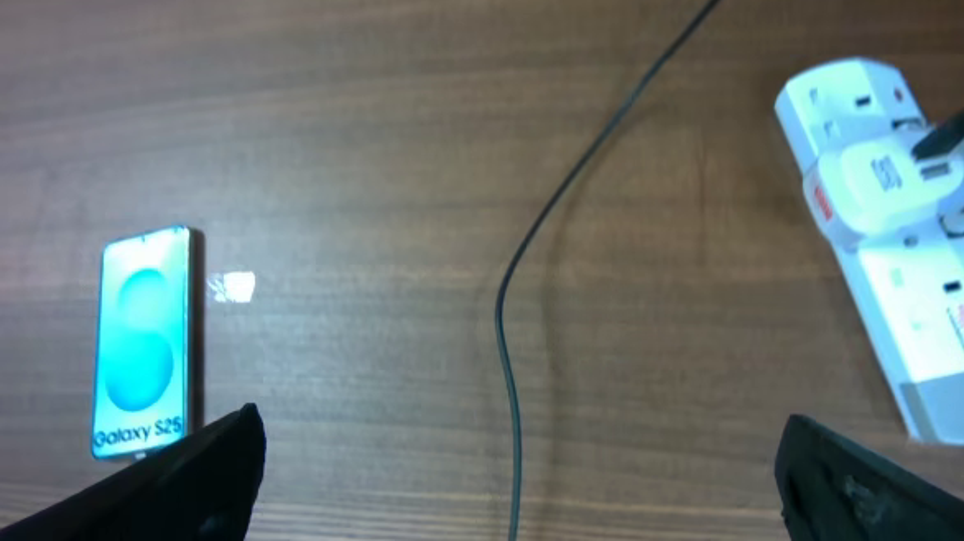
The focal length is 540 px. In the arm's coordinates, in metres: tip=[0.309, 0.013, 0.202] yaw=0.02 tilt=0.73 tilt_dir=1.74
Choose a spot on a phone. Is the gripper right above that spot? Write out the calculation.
Phone: pixel (152, 300)
Spot straight below the gripper: (573, 415)
Offset right in the picture ~ -0.277 m
Offset up in the picture ~ 0.070 m
Picture right, in the arm's axes = (cos(yaw), sin(yaw)) = (cos(0.02), sin(0.02)) = (1.000, 0.020)
Picture up, in the arm's axes = (-sin(yaw), cos(yaw)) = (-0.020, 1.000)
Move = offset right * picture right + offset up * picture up = -0.277 * (1.000, 0.020) + 0.070 * (-0.020, 1.000) = (-0.278, 0.064) m
Target = tip + move = (0.309, 0.013) + (-0.278, 0.064) = (0.031, 0.077) m
Distance to move = sqrt((-0.278)**2 + 0.064**2) = 0.285 m
Lined up (within 0.02 m)? 0.285 >= 0.02, so no
